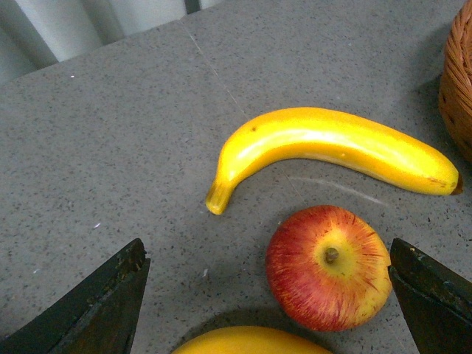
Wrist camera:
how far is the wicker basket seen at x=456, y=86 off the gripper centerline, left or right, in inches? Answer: 6.2 inches to the right.
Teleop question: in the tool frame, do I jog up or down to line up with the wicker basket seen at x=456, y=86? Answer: Up.
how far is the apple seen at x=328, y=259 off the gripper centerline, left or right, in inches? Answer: 1.6 inches to the right.
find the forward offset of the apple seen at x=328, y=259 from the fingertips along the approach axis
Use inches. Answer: ~1.5 inches.
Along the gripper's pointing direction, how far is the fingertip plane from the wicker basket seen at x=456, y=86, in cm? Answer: ~14.8 centimeters.
